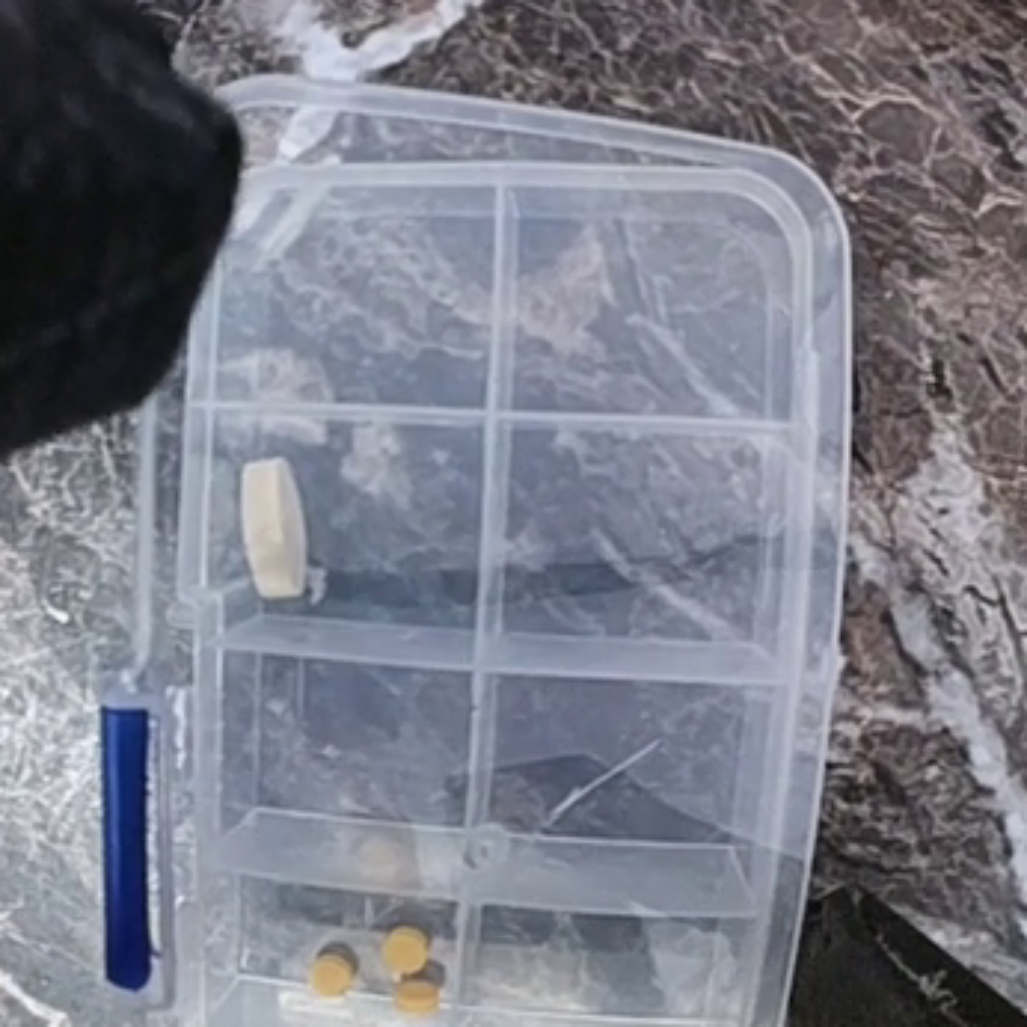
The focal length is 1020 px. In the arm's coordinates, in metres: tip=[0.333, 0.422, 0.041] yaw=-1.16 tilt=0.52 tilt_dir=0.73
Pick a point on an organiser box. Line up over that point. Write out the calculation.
Organiser box: at (491, 651)
Where the gripper would land: (427, 874)
Offset right in the image: about 0.008 m
Offset up in the image: about 0.028 m
Image right, in the arm's axes = (cos(yaw), sin(yaw)) = (cos(-1.16), sin(-1.16)) = (0.399, -0.917)
Image up, in the arm's axes = (-sin(yaw), cos(yaw)) = (0.917, 0.399)
Move = offset right * image right + offset up * image up = 0.008 * (0.399, -0.917) + 0.028 * (0.917, 0.399) = (0.029, 0.004) m
New position = tip + move = (0.333, 0.422) + (0.029, 0.004) = (0.362, 0.426) m
Distance to move = sqrt(0.029^2 + 0.004^2) = 0.029 m
Lined up already (within 0.02 m)? 0.029 >= 0.02, so no
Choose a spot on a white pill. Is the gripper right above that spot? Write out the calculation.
White pill: at (271, 526)
Where the gripper would land: (427, 874)
Offset right in the image: about -0.019 m
Offset up in the image: about 0.043 m
Image right, in the arm's axes = (cos(yaw), sin(yaw)) = (cos(-1.16), sin(-1.16)) = (0.399, -0.917)
Image up, in the arm's axes = (-sin(yaw), cos(yaw)) = (0.917, 0.399)
Move = offset right * image right + offset up * image up = -0.019 * (0.399, -0.917) + 0.043 * (0.917, 0.399) = (0.032, 0.035) m
New position = tip + move = (0.333, 0.422) + (0.032, 0.035) = (0.365, 0.457) m
Distance to move = sqrt(0.032^2 + 0.035^2) = 0.047 m
Lined up (within 0.02 m)? 0.047 >= 0.02, so no
